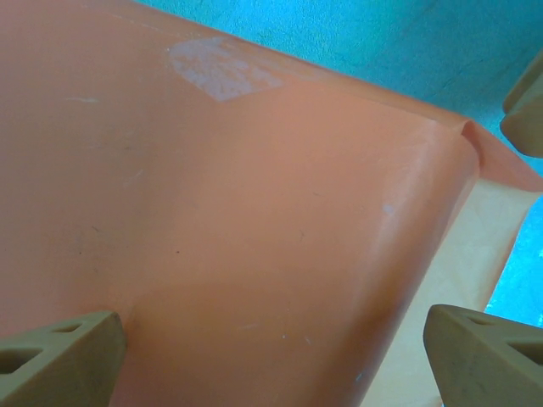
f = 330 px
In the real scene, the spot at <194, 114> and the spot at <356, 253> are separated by 2 in, point to point.
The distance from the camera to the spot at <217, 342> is 4 in.
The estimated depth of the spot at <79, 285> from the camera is 4 in.
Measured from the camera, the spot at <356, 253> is 3 in away.
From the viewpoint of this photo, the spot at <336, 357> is 3 in away.
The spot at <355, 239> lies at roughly 3 in from the camera.
